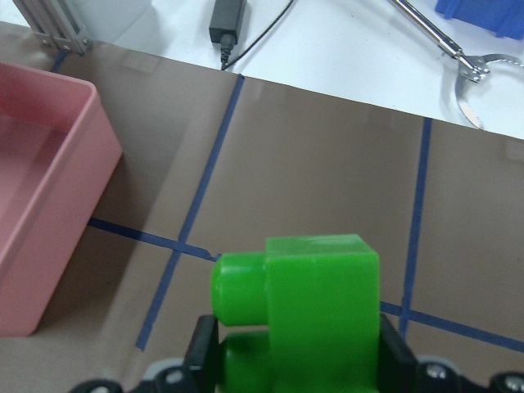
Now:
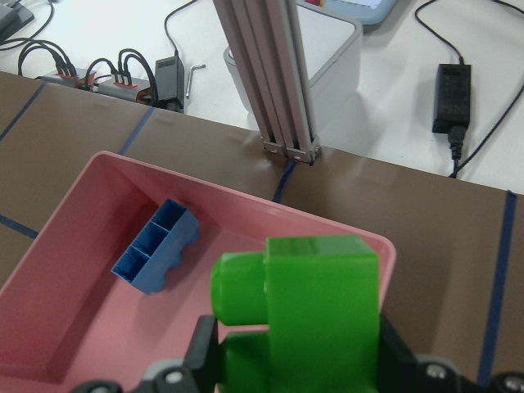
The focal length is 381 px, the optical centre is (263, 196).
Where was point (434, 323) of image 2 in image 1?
[164, 174]
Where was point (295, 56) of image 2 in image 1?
out of view
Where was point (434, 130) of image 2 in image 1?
[212, 40]
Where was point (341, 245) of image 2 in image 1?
moved
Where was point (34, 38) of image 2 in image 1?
out of view
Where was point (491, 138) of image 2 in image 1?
[257, 47]
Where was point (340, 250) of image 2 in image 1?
moved
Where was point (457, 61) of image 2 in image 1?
out of view
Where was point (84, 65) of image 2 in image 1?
out of view
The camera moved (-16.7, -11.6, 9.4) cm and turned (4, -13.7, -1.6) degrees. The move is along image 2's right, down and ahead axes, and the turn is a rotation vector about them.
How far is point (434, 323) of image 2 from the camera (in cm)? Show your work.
Match in image 1: (164, 174)
Lens distortion: small
Corrected for the turn = (164, 174) rotated by (-4, 13.7, 1.6) degrees = (258, 200)
Disparity in x = 258 - 434 = -176 px
Pixels from centre = 258 - 263 = -5 px
Depth = (focal length * move right - pixels from centre * move ahead) / disparity = (381 * (-16.7) - (-5) * 9.4) / (-176) = (-6362.7 - (-47)) / (-176) = -6315.7 / (-176) = 35.9 cm
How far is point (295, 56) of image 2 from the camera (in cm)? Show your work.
Match in image 1: out of view, so can't triangulate
Depth ~ 33.8 cm
